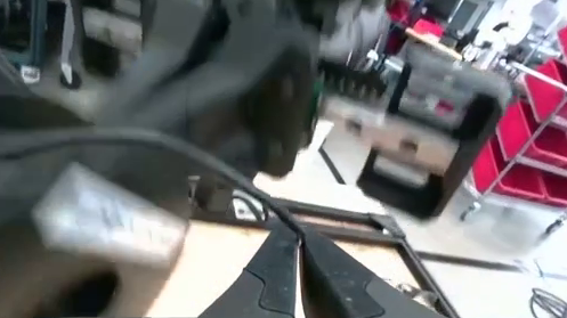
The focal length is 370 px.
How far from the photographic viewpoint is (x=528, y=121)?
2.731 metres

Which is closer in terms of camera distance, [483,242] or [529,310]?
[529,310]

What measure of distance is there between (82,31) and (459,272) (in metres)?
2.455

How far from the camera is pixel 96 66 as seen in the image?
0.172 metres

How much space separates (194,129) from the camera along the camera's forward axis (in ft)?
0.320

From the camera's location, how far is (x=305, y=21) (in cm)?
13.4

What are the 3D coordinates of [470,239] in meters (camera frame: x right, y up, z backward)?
(1.319, -0.576, -2.649)

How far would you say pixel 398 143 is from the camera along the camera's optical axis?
0.129 m

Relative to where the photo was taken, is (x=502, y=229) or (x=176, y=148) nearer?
(x=176, y=148)

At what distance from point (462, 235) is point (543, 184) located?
97.2 cm

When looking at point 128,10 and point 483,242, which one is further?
point 483,242

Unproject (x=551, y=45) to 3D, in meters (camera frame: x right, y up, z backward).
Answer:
(1.923, 0.817, -2.789)

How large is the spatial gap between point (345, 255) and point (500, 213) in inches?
148.47

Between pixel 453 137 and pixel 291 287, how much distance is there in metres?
0.081

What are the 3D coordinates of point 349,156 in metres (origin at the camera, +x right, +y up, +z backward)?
(0.537, 0.015, -3.068)

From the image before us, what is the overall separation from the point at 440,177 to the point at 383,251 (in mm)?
573

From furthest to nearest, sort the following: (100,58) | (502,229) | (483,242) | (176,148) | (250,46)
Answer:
(502,229)
(483,242)
(100,58)
(250,46)
(176,148)

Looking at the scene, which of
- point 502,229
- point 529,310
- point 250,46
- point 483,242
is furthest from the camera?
point 502,229

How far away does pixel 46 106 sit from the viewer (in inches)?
2.79

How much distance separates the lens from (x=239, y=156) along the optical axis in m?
0.123

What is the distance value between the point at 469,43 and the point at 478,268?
193.2cm

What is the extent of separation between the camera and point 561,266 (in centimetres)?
288.6

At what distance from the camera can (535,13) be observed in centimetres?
286.6
